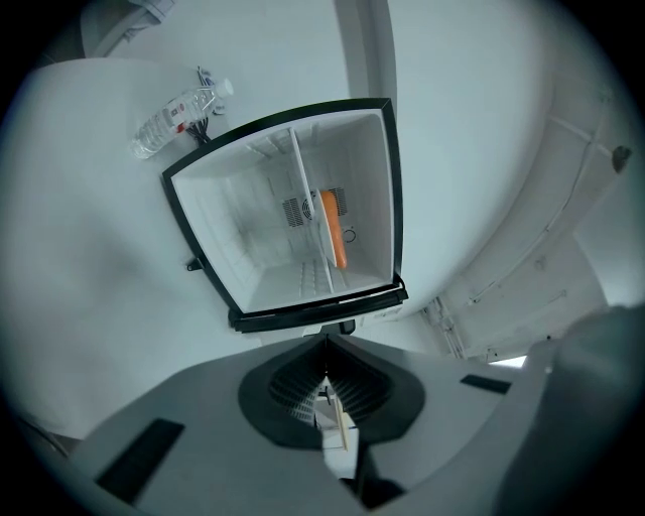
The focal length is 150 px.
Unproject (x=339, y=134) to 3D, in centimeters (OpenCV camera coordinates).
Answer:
(3.7, -28.9, 29.3)

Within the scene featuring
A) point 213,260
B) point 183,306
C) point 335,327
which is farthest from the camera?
point 335,327

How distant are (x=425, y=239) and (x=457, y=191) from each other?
45.9cm

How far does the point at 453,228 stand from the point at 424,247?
0.31 metres

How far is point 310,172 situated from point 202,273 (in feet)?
1.36

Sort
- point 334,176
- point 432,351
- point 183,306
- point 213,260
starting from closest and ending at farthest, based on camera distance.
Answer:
point 183,306, point 213,260, point 334,176, point 432,351

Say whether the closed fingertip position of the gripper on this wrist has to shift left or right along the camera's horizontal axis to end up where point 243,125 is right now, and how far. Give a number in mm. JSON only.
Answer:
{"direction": "left", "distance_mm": 142}

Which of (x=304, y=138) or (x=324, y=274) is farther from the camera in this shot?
(x=324, y=274)

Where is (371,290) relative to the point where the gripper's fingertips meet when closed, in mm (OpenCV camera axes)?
(118, 30, 273)

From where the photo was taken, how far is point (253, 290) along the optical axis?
451 millimetres

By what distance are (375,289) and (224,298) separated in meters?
0.41

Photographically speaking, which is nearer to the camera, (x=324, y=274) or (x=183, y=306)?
(x=183, y=306)

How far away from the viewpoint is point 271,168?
409 millimetres

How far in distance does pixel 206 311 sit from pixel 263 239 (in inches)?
11.58

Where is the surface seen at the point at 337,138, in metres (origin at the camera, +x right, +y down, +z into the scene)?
(0.035, -0.307, 0.326)

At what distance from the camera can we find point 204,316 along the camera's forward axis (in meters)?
0.30

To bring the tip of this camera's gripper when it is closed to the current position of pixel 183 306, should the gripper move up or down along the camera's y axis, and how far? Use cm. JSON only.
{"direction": "down", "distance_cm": 4.9}

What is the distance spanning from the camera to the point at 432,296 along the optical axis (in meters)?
2.30

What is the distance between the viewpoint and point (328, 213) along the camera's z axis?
0.31 meters

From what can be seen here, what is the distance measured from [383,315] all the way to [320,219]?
9.321ft

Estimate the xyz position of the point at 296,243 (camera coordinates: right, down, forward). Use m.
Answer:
(-0.094, -0.056, 0.534)

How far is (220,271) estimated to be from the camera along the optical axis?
33.3 centimetres

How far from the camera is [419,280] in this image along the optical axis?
1.73 meters

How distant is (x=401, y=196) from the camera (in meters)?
0.27

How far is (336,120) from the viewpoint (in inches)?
8.26

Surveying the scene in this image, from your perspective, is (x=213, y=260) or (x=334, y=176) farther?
(x=334, y=176)

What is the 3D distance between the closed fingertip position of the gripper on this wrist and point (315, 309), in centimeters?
27.9
